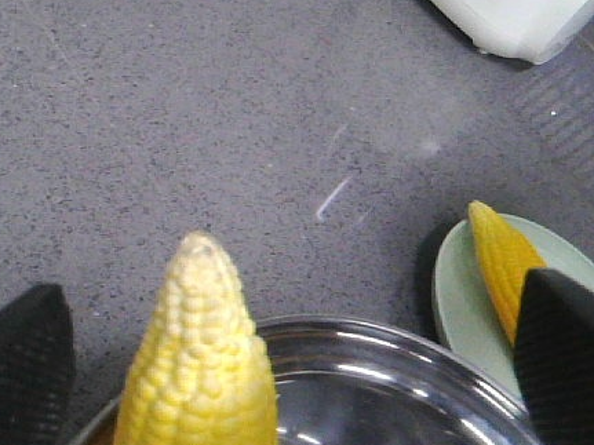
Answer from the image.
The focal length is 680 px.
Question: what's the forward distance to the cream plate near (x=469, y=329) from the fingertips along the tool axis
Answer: 274 millimetres.

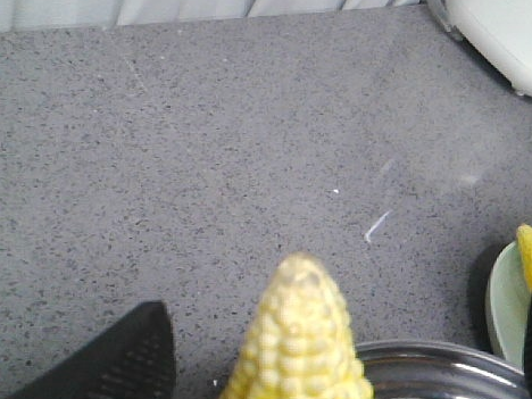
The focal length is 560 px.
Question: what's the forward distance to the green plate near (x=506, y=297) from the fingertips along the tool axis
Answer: 260 millimetres.

